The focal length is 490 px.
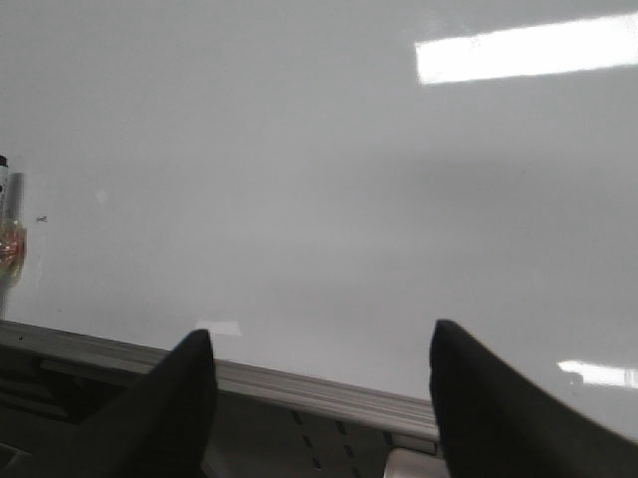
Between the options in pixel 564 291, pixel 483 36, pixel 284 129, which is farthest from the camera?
pixel 284 129

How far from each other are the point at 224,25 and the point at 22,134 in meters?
0.19

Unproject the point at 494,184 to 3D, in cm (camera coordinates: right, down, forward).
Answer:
(9.5, -2.4, 27.2)

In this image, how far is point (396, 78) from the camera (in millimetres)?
295

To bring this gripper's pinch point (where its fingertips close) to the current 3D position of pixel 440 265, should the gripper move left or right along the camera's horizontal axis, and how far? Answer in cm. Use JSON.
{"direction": "right", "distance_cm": 6.6}

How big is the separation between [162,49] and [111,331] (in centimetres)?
20.3

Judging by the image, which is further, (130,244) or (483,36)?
(130,244)

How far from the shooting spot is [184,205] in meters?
0.33

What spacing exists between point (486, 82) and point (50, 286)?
0.33 m

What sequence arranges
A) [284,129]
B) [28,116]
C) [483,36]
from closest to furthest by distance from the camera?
[483,36]
[284,129]
[28,116]

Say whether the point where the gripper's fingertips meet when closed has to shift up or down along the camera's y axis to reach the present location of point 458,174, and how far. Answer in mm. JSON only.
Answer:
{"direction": "up", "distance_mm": 63}

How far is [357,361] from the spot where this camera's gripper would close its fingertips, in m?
0.18

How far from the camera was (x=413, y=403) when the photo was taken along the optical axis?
268mm

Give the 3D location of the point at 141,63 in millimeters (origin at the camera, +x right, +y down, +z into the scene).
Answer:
(-131, -119, 355)

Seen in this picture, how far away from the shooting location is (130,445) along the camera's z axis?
0.228 feet

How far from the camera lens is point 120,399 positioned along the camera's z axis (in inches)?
3.28

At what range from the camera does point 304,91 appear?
0.31 meters

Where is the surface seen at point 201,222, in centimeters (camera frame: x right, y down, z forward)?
(-8.2, -0.4, 32.9)

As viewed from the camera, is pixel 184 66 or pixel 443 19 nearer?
pixel 443 19

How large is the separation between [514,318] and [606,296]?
0.150ft

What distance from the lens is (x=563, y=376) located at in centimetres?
25.8

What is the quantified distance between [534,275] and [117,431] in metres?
0.24

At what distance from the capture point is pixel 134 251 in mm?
345

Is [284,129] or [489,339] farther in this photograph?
[284,129]

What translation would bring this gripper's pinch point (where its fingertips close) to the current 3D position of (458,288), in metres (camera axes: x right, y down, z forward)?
(0.075, 0.002, 0.158)

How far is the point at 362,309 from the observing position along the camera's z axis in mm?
292
